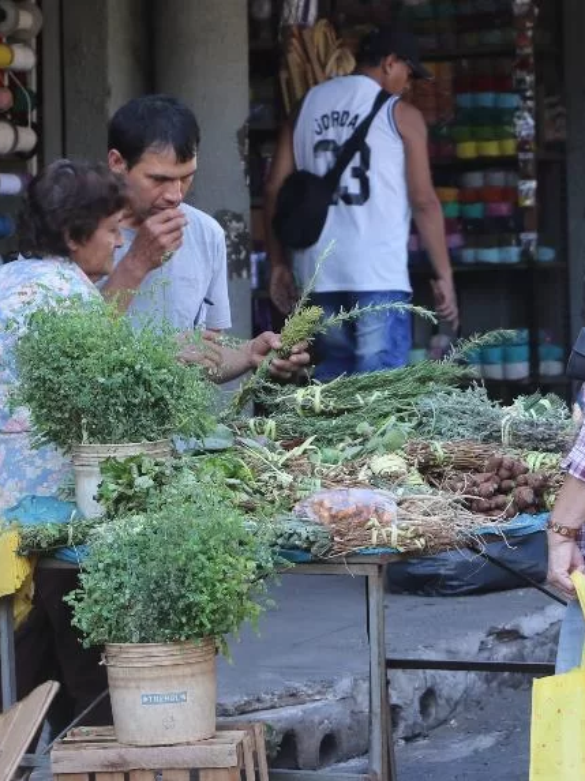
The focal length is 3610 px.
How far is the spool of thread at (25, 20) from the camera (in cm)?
1651.8
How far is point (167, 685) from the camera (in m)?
7.28
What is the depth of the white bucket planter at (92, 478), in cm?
772.1
